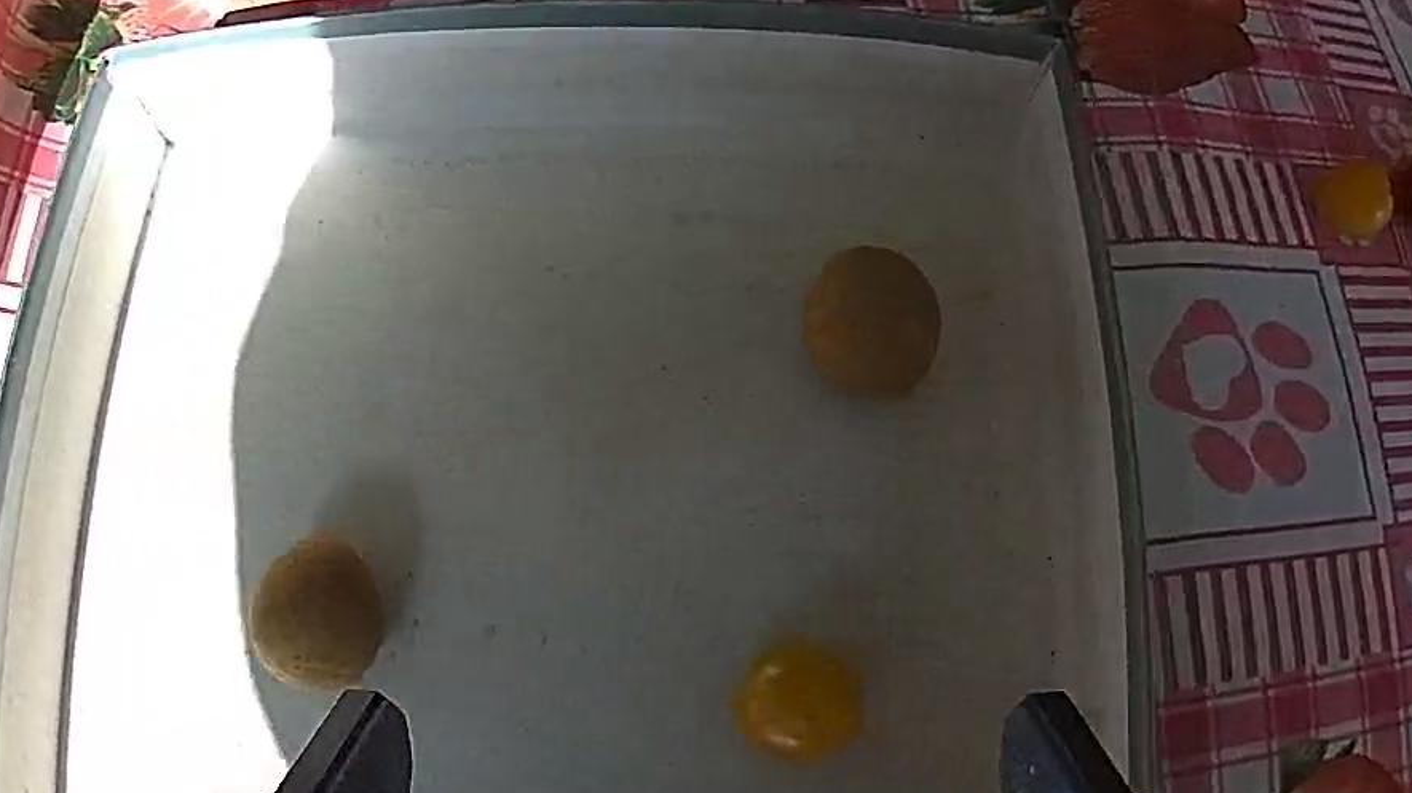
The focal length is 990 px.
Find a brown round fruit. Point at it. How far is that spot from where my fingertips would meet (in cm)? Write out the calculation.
Where the fingertips would meet: pixel (701, 700), depth: about 13.1 cm
Brown round fruit: pixel (867, 316), depth: about 17.4 cm
Forward = object depth - fingertip depth = 17.4 - 13.1 = 4.3 cm
Right of the fingertips: about 2.9 cm
Down from the fingertips: about -5.7 cm
Total distance = sqrt(forward^2 + right^2 + down^2) = sqrt(4.3^2 + 2.9^2 + (-5.7)^2) = 7.7 cm
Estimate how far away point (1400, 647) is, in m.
0.178
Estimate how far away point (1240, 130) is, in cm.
21.5
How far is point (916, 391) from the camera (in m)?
0.191
